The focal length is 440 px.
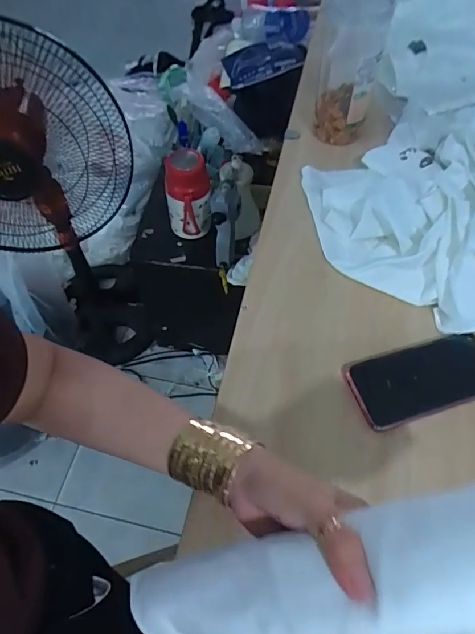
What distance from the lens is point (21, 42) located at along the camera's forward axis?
0.719 meters

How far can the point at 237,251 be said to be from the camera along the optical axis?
103.3 cm

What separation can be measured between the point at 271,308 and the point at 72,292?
1.081 meters

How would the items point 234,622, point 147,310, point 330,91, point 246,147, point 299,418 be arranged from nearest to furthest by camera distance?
point 234,622 → point 299,418 → point 330,91 → point 246,147 → point 147,310

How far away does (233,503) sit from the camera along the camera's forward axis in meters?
0.306

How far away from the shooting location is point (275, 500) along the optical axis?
0.906ft

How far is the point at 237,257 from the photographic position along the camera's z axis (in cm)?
100.1

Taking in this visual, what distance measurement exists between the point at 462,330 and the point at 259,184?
0.659 m

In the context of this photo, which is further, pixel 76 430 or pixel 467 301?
pixel 467 301

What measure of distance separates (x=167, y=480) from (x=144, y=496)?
2.88 inches

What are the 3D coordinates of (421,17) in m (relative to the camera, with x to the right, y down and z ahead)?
(0.317, -0.516, 0.754)

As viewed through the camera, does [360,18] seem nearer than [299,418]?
No

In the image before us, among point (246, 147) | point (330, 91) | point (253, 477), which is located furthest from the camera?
point (246, 147)

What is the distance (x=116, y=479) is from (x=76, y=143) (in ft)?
2.812

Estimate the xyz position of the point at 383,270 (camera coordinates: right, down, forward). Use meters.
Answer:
(0.178, -0.057, 0.534)

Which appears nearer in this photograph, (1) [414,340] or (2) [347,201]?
(1) [414,340]

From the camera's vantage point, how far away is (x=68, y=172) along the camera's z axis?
0.945 meters

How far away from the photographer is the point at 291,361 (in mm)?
500

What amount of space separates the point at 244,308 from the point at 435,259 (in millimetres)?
233

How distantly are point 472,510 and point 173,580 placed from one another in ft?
0.615

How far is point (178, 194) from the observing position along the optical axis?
36.92 inches

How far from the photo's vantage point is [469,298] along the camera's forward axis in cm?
49.7

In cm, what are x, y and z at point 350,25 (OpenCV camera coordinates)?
(15.3, -39.5, 59.4)
